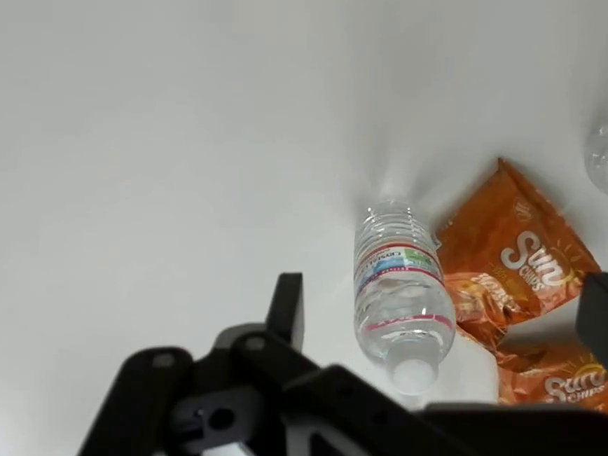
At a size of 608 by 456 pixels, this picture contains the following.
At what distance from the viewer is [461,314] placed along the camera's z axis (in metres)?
0.457

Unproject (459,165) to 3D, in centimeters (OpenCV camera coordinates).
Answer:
(12.9, -5.2, 41.6)

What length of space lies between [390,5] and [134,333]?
378mm

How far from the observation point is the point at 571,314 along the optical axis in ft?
1.499

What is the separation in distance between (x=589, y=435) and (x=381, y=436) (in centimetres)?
3.8

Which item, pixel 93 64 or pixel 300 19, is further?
pixel 93 64

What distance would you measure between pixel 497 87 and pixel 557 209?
4.63 inches

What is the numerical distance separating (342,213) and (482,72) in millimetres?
160

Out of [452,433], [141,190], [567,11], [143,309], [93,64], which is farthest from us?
[143,309]

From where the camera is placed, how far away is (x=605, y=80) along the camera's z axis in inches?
14.83

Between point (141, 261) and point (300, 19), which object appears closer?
point (300, 19)

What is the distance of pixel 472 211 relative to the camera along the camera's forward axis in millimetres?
418

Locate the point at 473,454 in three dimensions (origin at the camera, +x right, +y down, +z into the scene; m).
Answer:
(0.024, 0.033, 0.072)

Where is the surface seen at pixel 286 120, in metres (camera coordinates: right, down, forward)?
(-0.013, -0.087, 0.418)

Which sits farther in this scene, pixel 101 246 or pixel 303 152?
pixel 101 246

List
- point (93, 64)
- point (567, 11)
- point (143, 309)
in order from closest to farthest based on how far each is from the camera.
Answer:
point (567, 11) < point (93, 64) < point (143, 309)

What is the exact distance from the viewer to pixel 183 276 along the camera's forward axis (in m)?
0.486

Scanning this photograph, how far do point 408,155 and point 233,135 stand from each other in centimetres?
14.4

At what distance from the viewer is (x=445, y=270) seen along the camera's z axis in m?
0.421

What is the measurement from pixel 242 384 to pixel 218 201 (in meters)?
0.351

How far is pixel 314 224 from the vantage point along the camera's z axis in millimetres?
451

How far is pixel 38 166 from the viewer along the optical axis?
1.502 feet

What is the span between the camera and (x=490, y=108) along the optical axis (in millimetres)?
395
